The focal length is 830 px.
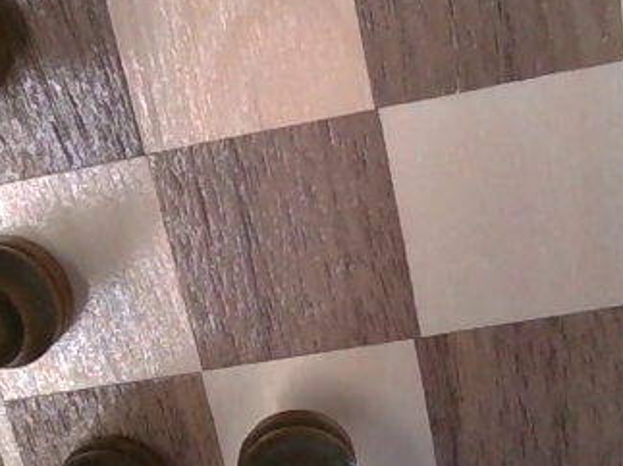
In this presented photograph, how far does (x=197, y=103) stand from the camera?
0.340 ft

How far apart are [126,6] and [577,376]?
0.07 m

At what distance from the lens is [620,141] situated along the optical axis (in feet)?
0.33

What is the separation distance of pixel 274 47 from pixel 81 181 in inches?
1.21

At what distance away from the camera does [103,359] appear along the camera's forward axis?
0.11m

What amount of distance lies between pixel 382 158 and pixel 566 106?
0.02 m

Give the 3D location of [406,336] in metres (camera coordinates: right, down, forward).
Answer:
(0.012, 0.014, 0.109)

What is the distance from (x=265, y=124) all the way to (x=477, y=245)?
0.03 meters

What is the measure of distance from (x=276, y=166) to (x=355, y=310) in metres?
0.02

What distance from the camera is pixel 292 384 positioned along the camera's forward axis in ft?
0.37

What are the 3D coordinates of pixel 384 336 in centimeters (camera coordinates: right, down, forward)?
(1.0, 1.4, 11.0)

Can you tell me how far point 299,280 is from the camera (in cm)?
10.9

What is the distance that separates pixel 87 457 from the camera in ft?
0.37

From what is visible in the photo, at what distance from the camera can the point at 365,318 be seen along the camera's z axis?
4.30 inches

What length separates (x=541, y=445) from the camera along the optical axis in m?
0.11

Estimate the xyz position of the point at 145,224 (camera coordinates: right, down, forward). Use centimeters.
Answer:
(-2.2, -0.1, 10.8)

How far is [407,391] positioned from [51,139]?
0.06m

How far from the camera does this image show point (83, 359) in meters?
0.11
